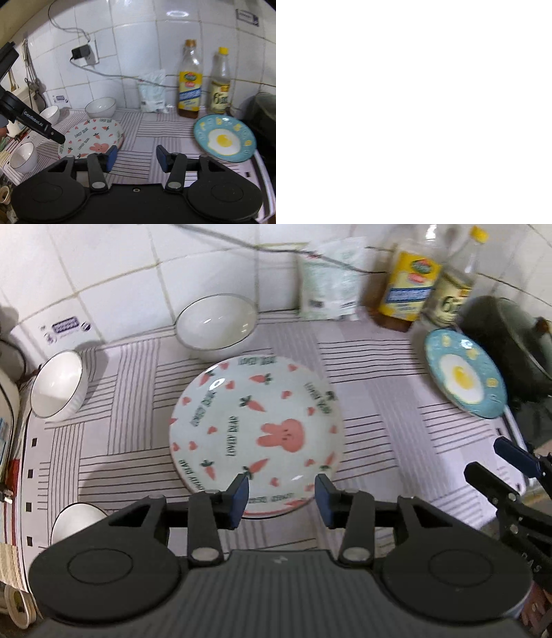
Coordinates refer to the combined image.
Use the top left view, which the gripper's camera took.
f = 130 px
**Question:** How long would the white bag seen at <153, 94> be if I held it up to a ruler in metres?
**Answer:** approximately 0.138m

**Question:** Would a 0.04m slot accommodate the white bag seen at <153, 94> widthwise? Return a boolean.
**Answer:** false

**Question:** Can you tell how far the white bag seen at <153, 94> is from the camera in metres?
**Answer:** approximately 0.419m

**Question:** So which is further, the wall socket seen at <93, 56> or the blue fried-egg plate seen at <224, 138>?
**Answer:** the wall socket

